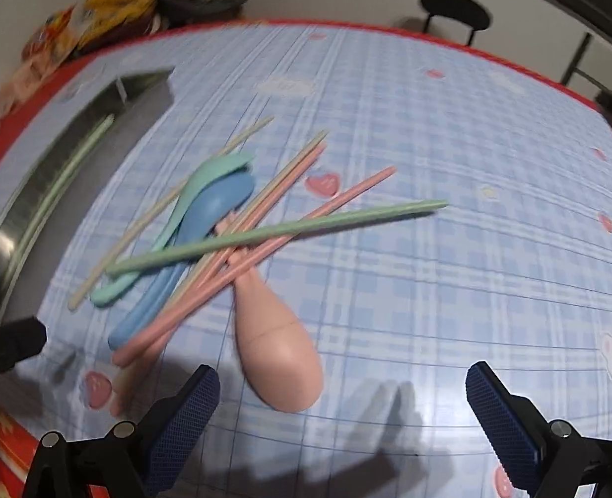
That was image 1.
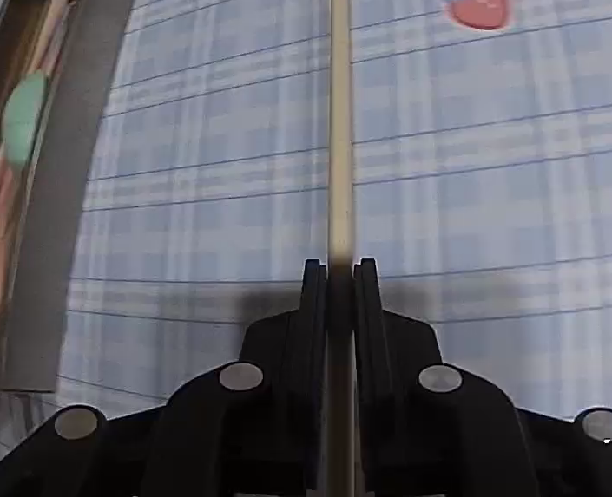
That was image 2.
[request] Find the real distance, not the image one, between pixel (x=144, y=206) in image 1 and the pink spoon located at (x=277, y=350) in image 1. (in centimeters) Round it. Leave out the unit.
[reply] 16
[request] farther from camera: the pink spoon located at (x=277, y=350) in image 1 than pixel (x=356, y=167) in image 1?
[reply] no
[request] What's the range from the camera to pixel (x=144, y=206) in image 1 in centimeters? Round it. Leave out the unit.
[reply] 21
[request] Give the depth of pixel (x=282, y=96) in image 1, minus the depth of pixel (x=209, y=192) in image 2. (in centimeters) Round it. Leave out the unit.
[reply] 6
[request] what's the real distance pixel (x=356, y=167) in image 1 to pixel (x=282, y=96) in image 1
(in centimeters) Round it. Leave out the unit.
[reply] 13
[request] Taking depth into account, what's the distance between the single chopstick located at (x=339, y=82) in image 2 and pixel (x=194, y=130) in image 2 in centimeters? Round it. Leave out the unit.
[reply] 10
